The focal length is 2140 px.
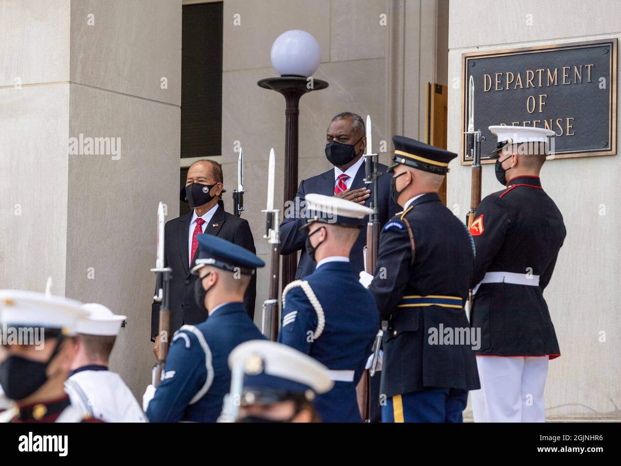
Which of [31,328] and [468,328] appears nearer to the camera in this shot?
[31,328]

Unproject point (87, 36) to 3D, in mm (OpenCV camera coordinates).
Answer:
(-1488, -1311, 14305)

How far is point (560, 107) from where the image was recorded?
532 inches

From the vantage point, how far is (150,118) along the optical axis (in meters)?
15.2

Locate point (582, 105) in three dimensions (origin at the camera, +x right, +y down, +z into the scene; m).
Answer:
(1.71, -0.80, 13.41)

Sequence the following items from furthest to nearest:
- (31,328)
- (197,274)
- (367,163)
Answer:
(367,163), (197,274), (31,328)

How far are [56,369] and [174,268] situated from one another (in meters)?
7.58

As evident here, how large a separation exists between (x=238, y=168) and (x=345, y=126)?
1.03m

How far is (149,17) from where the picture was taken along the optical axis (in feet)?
50.4

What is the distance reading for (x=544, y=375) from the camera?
11523 mm

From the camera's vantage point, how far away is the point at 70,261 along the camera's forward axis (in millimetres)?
13899

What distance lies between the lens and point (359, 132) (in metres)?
12.8

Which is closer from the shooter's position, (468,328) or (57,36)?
(468,328)

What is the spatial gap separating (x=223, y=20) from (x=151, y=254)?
5.78 m

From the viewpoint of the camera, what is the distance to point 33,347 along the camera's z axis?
643cm

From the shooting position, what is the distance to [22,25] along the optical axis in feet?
47.5

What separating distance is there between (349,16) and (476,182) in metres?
7.43

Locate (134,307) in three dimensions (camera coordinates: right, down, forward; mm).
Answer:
(-1221, 519, 14860)

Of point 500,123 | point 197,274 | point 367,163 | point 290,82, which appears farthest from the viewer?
point 290,82

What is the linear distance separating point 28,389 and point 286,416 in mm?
1744

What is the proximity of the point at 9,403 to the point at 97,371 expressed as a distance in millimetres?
521

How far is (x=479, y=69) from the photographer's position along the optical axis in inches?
554

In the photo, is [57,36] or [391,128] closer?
[57,36]
